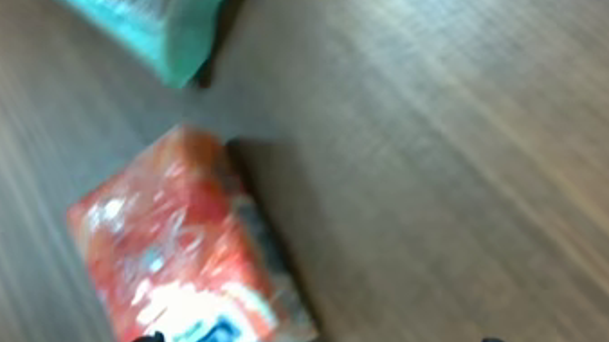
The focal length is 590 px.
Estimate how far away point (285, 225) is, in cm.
18.5
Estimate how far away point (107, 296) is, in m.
0.176
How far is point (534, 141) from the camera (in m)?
0.155
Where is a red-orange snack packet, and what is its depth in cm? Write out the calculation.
Location: (191, 279)
Opposite edges: (104, 306), (265, 226)
Span in the image = √((265 - 104)² + (306 - 226)²) = 180 px
Real span ≈ 5.4 cm
Distance = focal length × real span / span in the image = 590 × 5.4 / 180 = 17.7 cm
